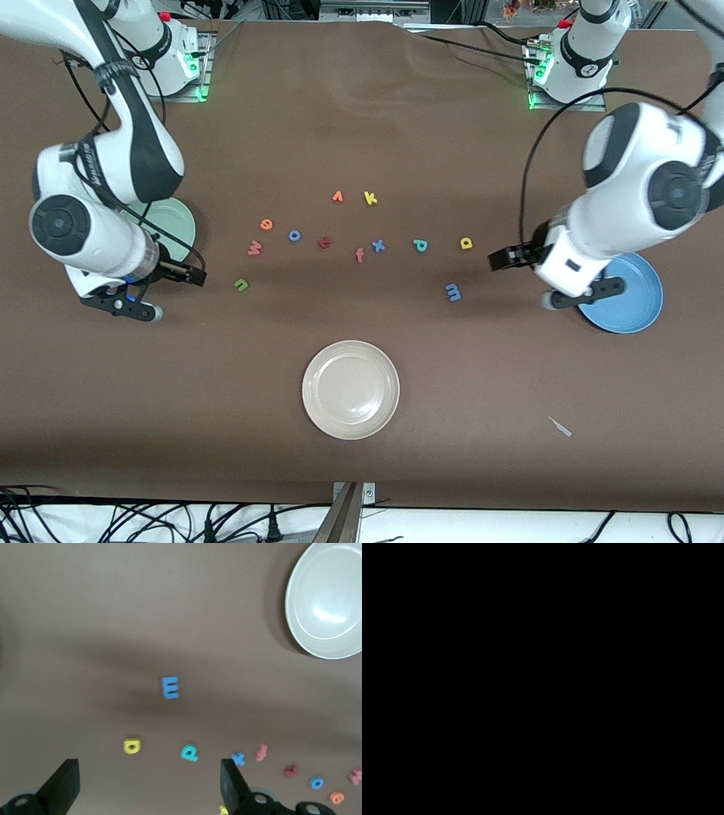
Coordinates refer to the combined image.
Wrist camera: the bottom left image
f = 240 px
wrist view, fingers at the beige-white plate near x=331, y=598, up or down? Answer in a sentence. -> In the wrist camera frame, the gripper points at the beige-white plate near x=331, y=598 by going up.
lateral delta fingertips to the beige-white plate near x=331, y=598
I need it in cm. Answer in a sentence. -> Taken left-right from the claw, the beige-white plate near x=331, y=598 is located 28.1 cm right.
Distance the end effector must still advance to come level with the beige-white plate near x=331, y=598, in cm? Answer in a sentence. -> The axial distance from the jaws to the beige-white plate near x=331, y=598 is 24.0 cm.
